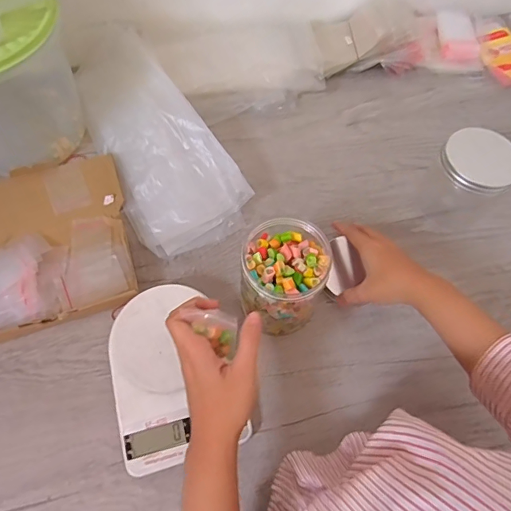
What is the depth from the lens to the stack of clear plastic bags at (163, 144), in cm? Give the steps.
Edge pixels: (84, 59), (220, 239)
Physical size parallel to the image plane ≈ 32.0 cm
Apparent size = √((220 − 84)² + (239 − 59)²) = 226 px
Focal length ≈ 440 px
Depth = focal length × physical size ÷ apparent size = 440 × 32.0 ÷ 226 = 62.3 cm
